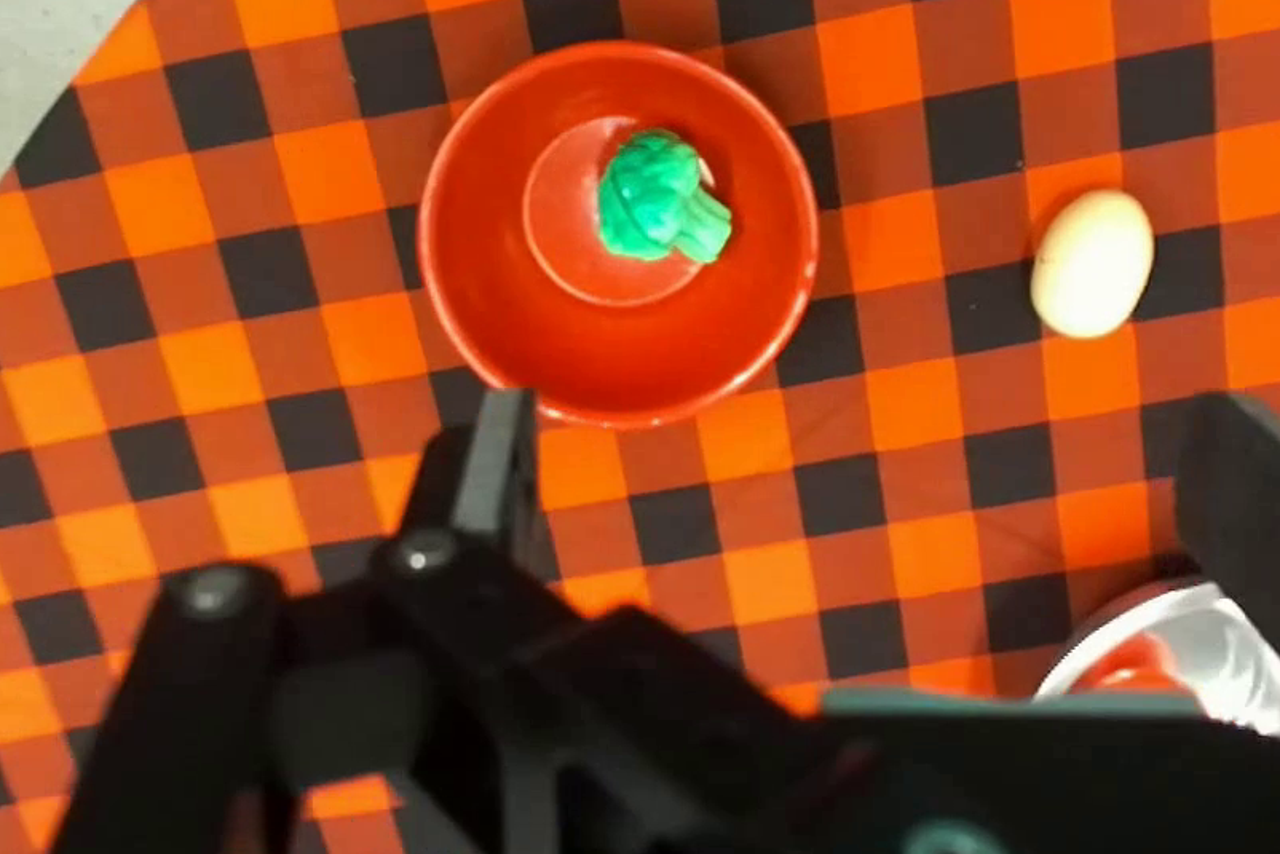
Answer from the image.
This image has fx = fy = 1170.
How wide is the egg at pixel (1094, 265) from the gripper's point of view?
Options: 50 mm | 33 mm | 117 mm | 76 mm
50 mm

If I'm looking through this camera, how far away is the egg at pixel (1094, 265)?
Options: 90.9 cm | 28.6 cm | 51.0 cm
51.0 cm

